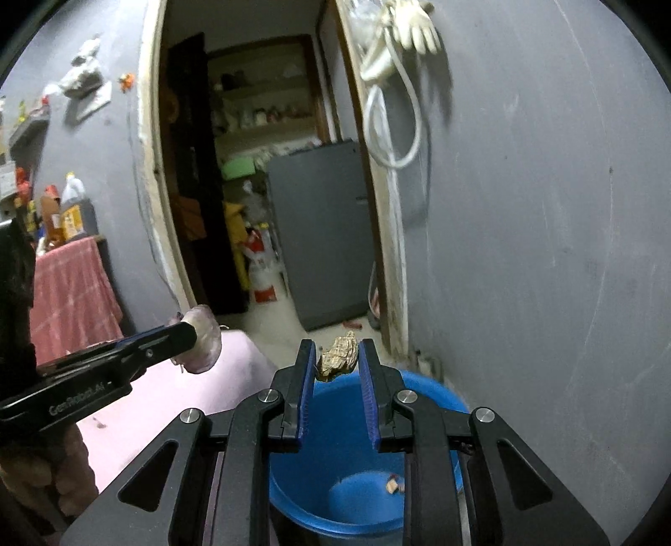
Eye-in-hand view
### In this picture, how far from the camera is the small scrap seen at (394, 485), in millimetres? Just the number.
371

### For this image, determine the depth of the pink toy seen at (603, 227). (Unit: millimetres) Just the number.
can't see any pink toy

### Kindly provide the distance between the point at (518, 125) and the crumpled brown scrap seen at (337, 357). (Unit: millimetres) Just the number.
506

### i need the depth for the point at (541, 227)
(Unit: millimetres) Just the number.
347

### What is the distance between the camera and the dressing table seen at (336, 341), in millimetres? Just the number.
no dressing table visible

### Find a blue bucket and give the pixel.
(336, 471)

